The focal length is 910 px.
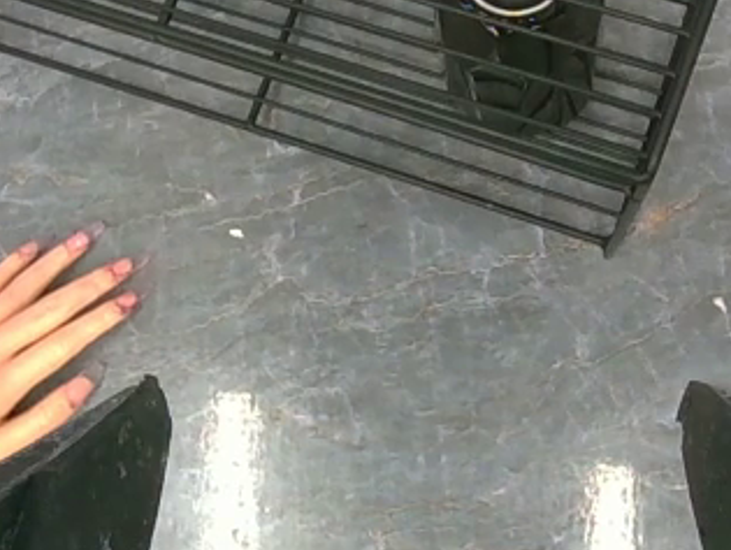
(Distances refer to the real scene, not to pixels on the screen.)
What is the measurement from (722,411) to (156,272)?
43.7 centimetres

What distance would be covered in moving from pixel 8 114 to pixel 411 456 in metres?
0.314

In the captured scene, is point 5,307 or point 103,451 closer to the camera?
point 103,451

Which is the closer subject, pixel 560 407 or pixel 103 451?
pixel 103 451

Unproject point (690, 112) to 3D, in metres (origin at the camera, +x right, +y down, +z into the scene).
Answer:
(0.177, -0.089, 0.483)

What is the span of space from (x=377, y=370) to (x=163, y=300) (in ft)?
0.423

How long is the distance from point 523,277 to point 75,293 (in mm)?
246

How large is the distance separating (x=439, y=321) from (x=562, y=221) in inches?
3.39

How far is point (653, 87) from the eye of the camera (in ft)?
1.564

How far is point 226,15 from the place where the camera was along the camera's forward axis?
53.7cm

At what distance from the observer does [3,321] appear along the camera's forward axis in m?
0.512

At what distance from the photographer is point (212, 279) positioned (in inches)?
20.50

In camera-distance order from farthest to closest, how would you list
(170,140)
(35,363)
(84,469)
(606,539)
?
1. (170,140)
2. (35,363)
3. (606,539)
4. (84,469)

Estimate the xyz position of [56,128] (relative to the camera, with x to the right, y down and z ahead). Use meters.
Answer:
(-0.181, -0.086, 0.550)

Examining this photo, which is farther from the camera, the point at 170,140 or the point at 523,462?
the point at 170,140

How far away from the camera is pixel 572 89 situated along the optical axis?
41.2 cm

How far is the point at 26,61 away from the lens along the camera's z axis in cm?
55.9

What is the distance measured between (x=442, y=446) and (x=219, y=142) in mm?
214

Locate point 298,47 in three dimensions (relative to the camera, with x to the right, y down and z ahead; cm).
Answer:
(-3.7, -12.7, 51.2)

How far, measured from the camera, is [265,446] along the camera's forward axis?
503mm

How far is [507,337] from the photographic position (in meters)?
0.487

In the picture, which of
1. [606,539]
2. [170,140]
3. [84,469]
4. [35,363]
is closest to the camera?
[84,469]

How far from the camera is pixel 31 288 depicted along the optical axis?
51.8 centimetres
